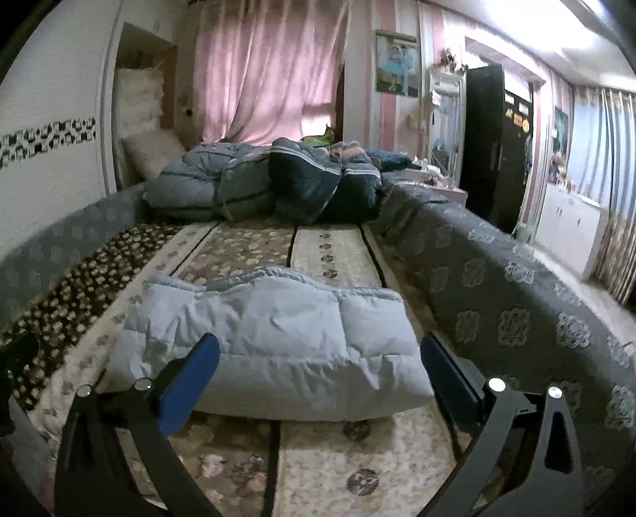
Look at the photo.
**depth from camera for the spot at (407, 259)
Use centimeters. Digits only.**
79.6

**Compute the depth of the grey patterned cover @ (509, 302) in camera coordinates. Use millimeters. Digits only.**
351

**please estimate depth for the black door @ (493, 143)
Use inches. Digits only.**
65.2

